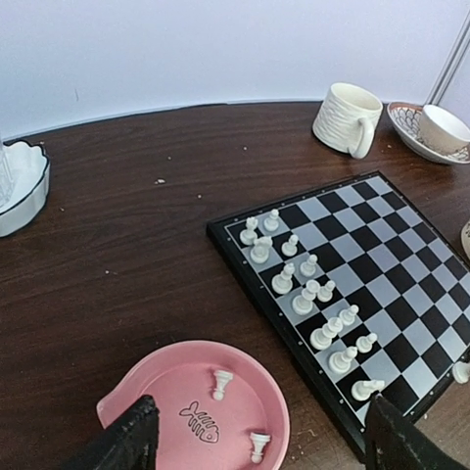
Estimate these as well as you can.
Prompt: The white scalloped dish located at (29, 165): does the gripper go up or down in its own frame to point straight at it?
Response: up

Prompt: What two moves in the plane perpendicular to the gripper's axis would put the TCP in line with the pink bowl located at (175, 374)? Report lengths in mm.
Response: 70 mm to the left, then 111 mm down

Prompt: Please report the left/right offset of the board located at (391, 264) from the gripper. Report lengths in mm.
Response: 147 mm to the right

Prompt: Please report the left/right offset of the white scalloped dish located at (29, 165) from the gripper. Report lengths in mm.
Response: 295 mm to the left

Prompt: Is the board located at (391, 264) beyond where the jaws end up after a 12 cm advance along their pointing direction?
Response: yes

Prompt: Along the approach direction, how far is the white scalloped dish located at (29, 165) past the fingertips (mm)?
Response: 286 mm

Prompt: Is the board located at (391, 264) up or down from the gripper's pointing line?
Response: down

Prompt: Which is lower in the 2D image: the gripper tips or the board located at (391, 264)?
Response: the gripper tips

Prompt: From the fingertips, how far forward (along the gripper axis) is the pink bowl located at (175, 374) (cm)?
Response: 11.8 cm

